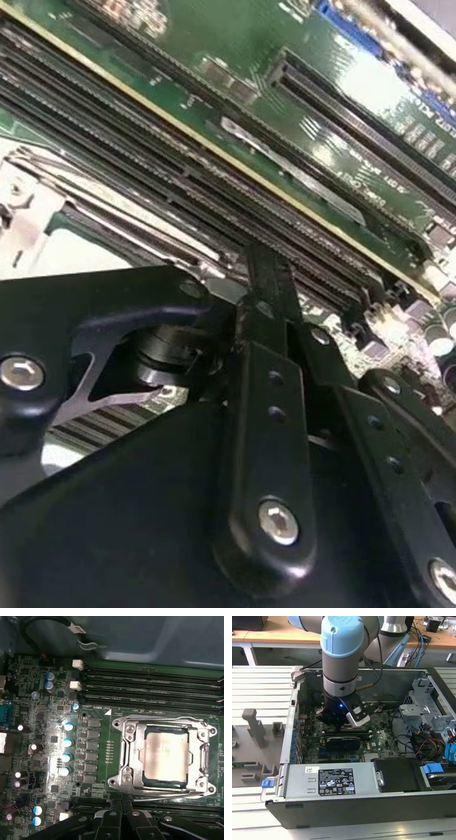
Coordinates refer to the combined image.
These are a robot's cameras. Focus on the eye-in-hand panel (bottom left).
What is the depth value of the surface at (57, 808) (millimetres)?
The depth is 172 millimetres.
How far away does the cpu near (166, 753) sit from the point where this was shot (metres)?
Estimated at 0.173 metres.
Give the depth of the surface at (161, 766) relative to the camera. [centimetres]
Approximately 17.2 centimetres.
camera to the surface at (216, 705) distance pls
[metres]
0.186 metres or so.
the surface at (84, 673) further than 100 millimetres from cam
Yes
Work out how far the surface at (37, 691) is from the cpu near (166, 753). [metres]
It's about 0.140 metres.
